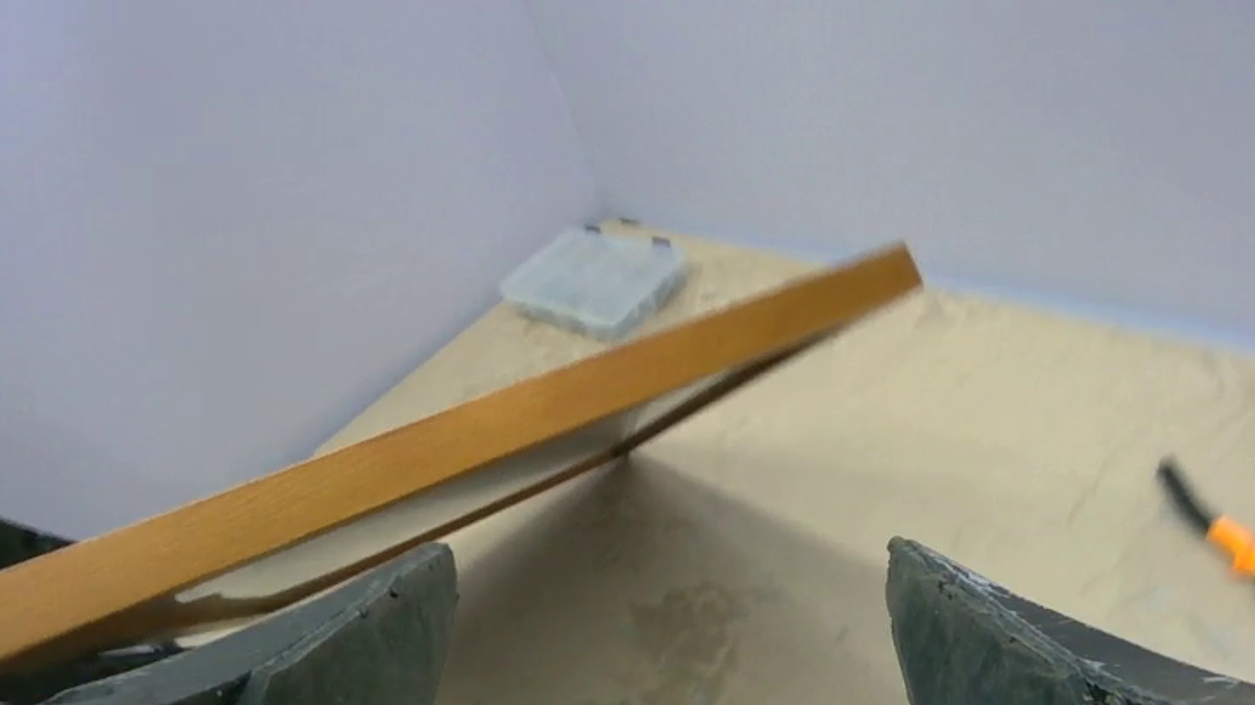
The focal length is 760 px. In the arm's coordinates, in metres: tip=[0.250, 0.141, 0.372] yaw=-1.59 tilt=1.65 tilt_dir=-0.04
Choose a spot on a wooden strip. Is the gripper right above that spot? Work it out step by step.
Wooden strip: at (2, 615)
Going straight down, the gripper lands: below the image
Error right in the image ~ -0.166 m
Error up in the image ~ 0.013 m
Image right, in the arm's axes = (cos(yaw), sin(yaw)) = (cos(-1.59), sin(-1.59)) = (-0.019, -1.000)
Image up, in the arm's axes = (-sin(yaw), cos(yaw)) = (1.000, -0.019)
Move = error right * image right + error up * image up = -0.166 * (-0.019, -1.000) + 0.013 * (1.000, -0.019) = (0.016, 0.166) m
Target = tip + move = (0.250, 0.141) + (0.016, 0.166) = (0.266, 0.307) m
Length of the move = sqrt(0.016**2 + 0.166**2) = 0.167 m
Lined up (within 0.02 m)? 0.167 >= 0.02, so no
